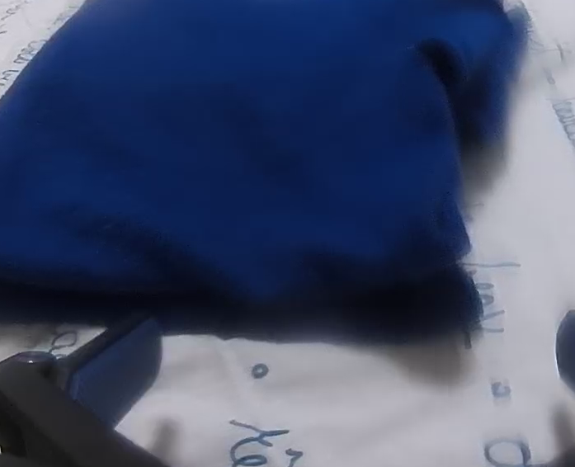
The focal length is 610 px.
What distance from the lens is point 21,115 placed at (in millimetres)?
233

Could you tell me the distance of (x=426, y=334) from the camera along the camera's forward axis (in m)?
0.177

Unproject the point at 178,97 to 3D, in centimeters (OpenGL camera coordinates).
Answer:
(-4.4, 5.2, -23.7)

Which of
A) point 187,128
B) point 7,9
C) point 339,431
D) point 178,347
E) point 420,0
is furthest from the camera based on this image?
point 7,9

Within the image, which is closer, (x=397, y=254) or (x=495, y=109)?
(x=397, y=254)

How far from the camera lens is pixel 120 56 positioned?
0.253 meters

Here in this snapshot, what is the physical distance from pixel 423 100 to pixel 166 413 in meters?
0.127

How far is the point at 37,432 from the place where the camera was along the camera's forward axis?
2.86 inches

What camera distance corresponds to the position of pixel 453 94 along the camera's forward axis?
204 mm

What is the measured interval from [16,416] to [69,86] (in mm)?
190

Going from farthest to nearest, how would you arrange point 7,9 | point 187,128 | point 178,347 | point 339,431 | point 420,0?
point 7,9 > point 420,0 > point 187,128 > point 178,347 > point 339,431

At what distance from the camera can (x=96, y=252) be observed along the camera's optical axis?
0.189m

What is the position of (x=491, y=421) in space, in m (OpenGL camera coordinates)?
(0.053, -0.051, -0.154)

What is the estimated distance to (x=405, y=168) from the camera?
0.604 ft

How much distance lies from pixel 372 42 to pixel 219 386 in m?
0.153

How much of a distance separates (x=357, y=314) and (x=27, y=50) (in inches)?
12.75

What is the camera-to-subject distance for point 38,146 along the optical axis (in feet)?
0.723

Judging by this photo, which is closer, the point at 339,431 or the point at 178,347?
the point at 339,431

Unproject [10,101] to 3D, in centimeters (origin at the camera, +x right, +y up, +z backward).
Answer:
(-12.1, 5.4, -24.4)

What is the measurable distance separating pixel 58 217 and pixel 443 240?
0.409 feet

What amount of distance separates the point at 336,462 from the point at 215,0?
0.227 m

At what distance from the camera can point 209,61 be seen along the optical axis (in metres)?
0.249

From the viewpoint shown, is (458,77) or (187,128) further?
(187,128)
